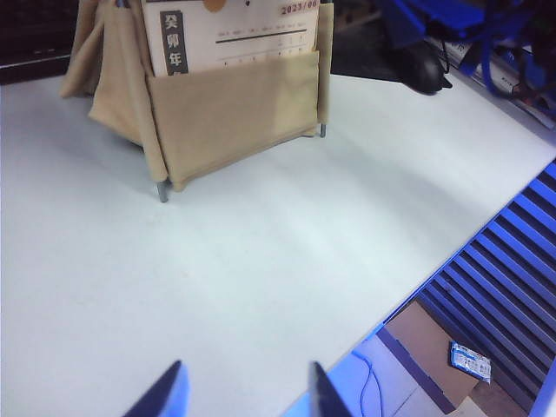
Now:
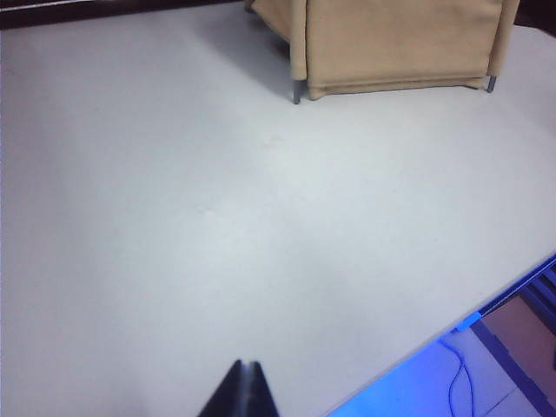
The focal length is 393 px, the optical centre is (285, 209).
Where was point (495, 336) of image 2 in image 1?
[398, 341]
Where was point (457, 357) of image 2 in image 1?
[366, 364]
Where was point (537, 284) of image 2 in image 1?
[429, 289]
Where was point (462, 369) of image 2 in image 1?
[371, 375]
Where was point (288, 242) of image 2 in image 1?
[171, 324]
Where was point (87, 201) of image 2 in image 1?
out of view
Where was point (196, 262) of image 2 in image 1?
[77, 359]
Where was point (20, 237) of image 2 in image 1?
out of view
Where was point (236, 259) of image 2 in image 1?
[118, 350]
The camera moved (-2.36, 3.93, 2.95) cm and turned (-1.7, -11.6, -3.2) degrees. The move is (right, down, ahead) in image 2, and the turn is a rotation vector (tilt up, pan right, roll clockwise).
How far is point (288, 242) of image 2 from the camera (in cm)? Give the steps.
In image 1: (171, 324)
Lens distortion: small
With the camera's turn undone = (171, 324) rotated by (1.7, 11.6, 3.2) degrees = (249, 303)
Shift in y = 303 − 242 = 61 px
Pixels from centre = 303 − 209 = 94 px
Depth = (focal length × move down − pixels from centre × move ahead) ÷ shift = (393 × 3.93 − 94 × 2.95) ÷ 61 = (1544.49 − 277.3) ÷ 61 = 1267.19 ÷ 61 = 20.8 cm
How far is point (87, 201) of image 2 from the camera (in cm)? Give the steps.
In image 1: out of view, so can't triangulate
Depth by eye ≈ 20.2 cm
